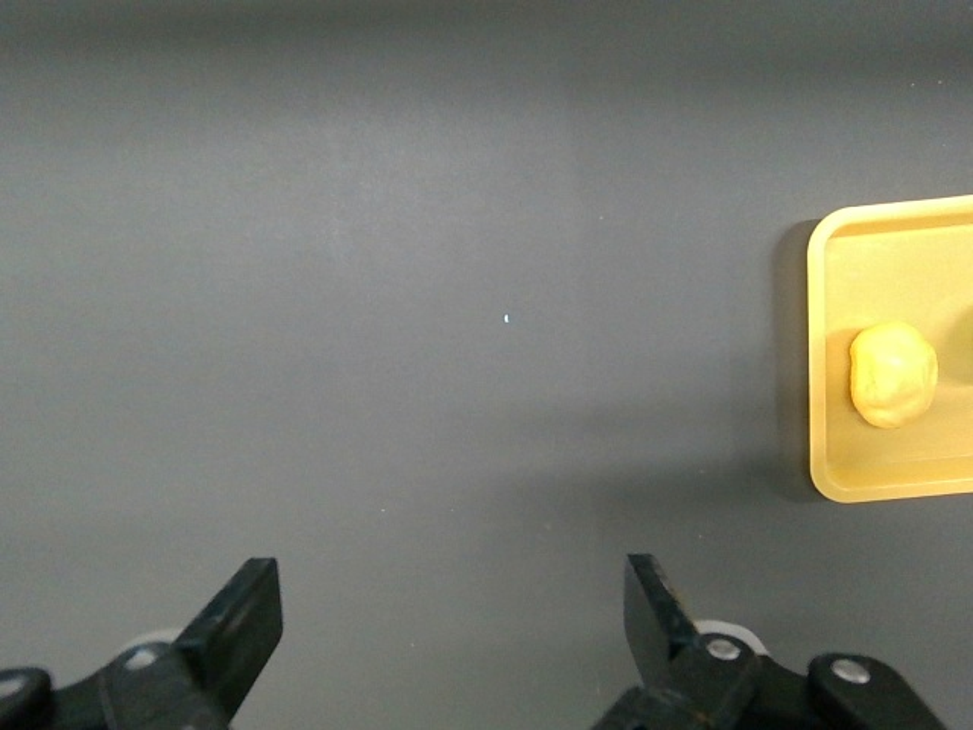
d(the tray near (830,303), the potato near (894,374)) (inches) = 3
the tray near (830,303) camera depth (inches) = 21
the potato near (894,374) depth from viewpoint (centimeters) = 50
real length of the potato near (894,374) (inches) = 4
